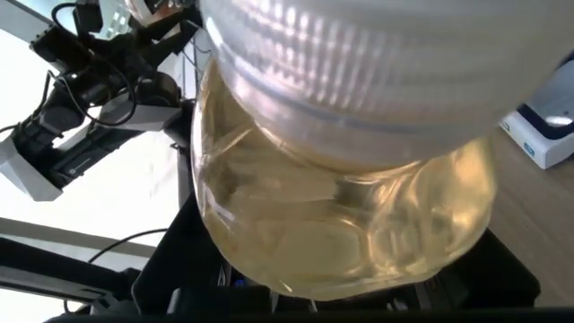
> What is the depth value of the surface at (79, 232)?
about 1.67 metres
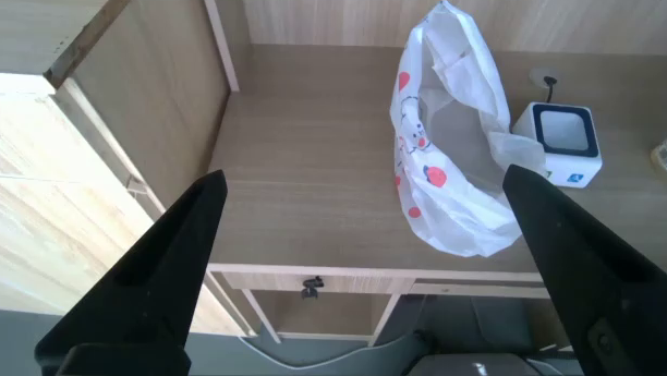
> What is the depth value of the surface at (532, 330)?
about 1.08 metres
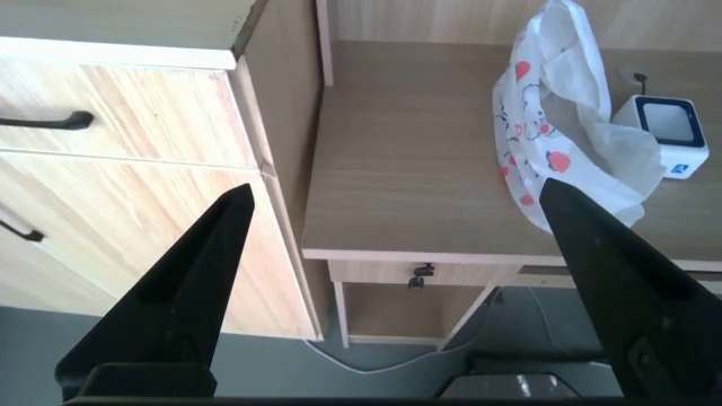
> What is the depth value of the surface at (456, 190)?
about 0.55 metres
